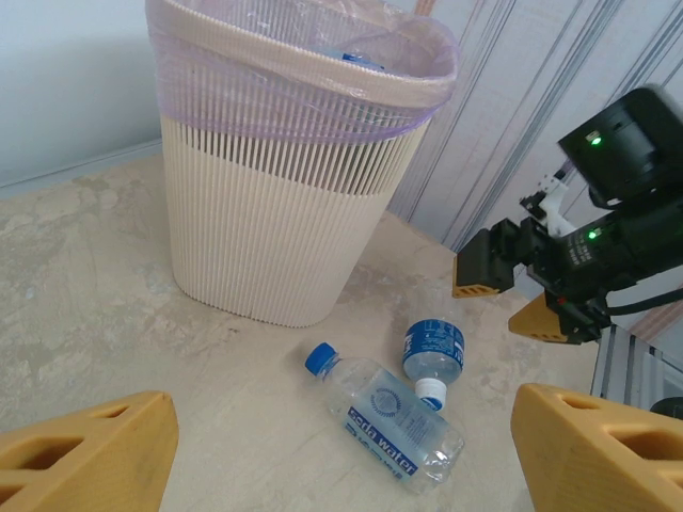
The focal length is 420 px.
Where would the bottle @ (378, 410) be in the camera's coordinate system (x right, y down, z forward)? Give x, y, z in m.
0.037, 0.140, 0.371
